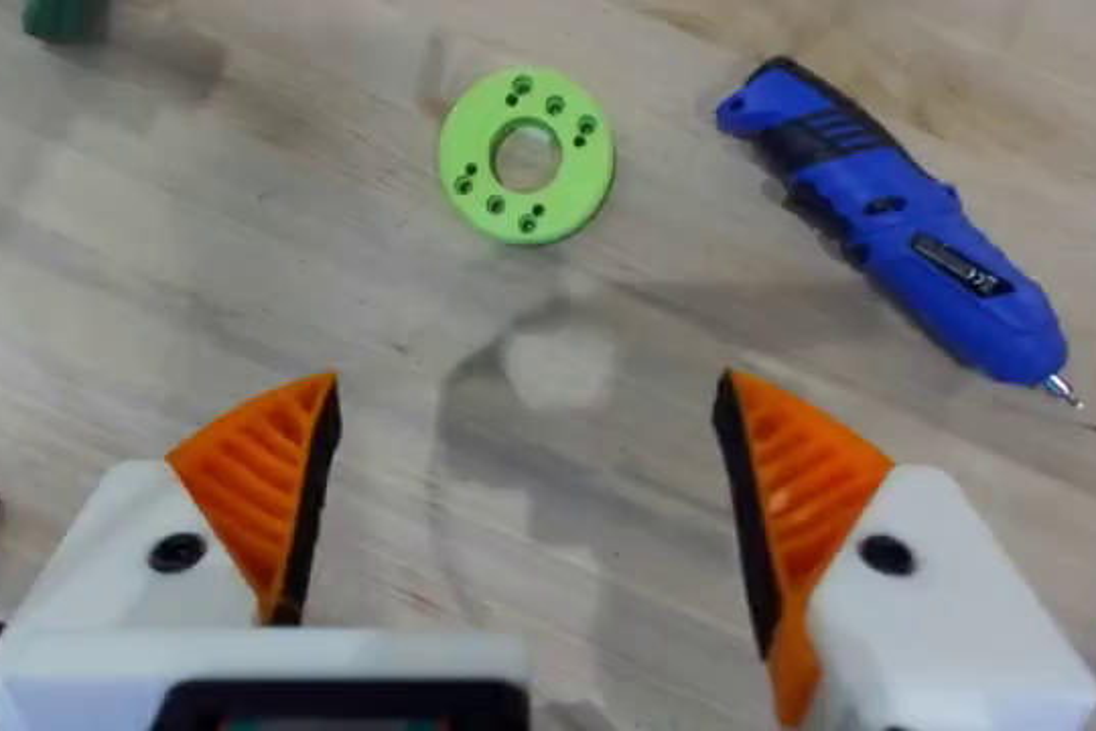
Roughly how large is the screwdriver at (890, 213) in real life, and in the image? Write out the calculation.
Actual size ~ 20.4 cm
Opposite edges: (749, 79), (1062, 377)
Size in pixels = sqrt((1062 - 749)**2 + (377 - 79)**2) = 432 px
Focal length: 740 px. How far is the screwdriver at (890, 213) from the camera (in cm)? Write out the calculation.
Depth = focal length * actual size / size in pixels = 740 * 20.4 / 432 = 34.9 cm
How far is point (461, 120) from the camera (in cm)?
37.6
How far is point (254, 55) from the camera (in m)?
0.400
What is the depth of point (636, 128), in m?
0.390
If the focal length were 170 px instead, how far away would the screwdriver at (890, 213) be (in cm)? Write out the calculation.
Depth = focal length * actual size / size in pixels = 170 * 20.4 / 432 = 8.0 cm
